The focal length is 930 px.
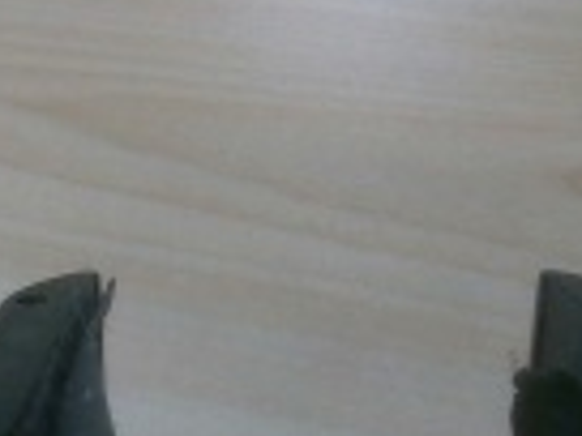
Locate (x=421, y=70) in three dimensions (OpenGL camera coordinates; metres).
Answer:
(0.023, 0.026, -0.172)

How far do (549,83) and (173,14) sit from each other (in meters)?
0.071

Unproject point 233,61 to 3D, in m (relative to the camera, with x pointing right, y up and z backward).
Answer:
(-0.011, 0.029, -0.175)

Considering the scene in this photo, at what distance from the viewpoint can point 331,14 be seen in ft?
0.589

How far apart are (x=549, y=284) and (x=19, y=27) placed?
0.414 ft

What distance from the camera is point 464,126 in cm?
16.5

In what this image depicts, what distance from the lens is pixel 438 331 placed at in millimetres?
146

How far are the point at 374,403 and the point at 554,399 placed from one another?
2.08 inches

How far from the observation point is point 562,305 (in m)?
0.092

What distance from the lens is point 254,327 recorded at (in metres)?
0.147

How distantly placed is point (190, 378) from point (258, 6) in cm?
7.8

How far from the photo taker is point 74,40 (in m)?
0.180

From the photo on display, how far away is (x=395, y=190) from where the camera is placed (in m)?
0.160

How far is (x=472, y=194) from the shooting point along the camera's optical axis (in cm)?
15.9

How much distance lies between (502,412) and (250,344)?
0.129 ft

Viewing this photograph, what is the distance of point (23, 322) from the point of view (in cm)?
8.5

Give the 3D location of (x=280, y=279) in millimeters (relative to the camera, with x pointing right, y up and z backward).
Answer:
(-2, -10, -152)
